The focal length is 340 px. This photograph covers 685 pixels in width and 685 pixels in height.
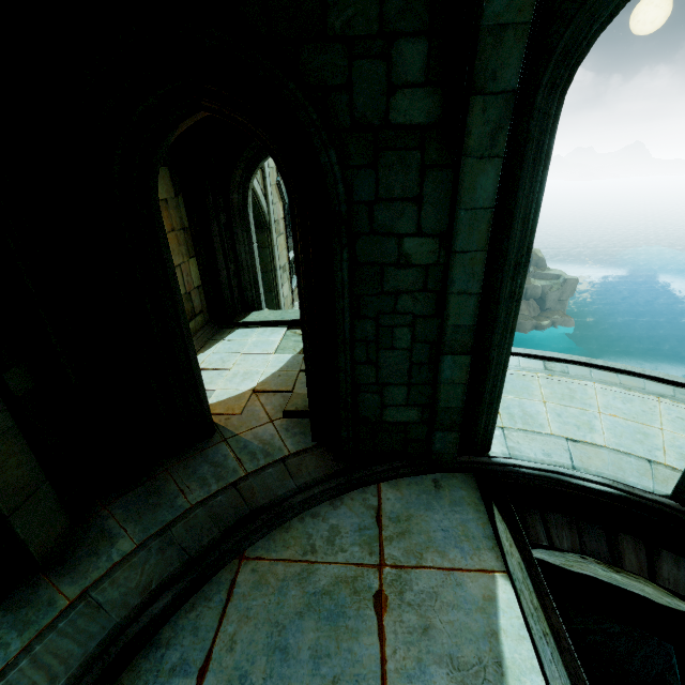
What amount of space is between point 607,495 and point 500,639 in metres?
2.56

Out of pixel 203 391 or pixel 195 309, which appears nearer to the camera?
pixel 203 391

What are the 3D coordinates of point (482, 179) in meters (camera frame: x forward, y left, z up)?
(3.30, -1.35, 1.57)

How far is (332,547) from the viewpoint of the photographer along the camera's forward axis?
408cm

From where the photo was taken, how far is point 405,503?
4586mm

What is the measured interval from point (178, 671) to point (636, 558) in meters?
5.33

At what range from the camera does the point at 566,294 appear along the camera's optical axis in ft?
153

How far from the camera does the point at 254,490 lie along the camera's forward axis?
4.78m

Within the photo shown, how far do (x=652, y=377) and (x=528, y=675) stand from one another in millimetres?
6382

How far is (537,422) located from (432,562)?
10.6ft

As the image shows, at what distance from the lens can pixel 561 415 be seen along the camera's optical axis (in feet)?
19.6

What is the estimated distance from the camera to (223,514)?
176 inches

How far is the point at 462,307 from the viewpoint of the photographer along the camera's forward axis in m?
3.92

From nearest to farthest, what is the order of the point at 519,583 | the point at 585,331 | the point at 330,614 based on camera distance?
the point at 330,614 < the point at 519,583 < the point at 585,331

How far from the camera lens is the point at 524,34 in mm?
2689

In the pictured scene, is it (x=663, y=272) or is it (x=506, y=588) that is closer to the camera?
(x=506, y=588)

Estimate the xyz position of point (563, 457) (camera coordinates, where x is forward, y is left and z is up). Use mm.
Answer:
(5129, -3310, -1723)

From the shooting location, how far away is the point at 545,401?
20.9ft

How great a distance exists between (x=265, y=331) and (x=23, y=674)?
7.37 meters

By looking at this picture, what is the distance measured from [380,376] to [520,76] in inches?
129

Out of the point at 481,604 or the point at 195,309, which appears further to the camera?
the point at 195,309

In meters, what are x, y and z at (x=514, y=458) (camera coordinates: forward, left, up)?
(5.12, -2.57, -1.74)

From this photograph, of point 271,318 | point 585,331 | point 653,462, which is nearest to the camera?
point 653,462
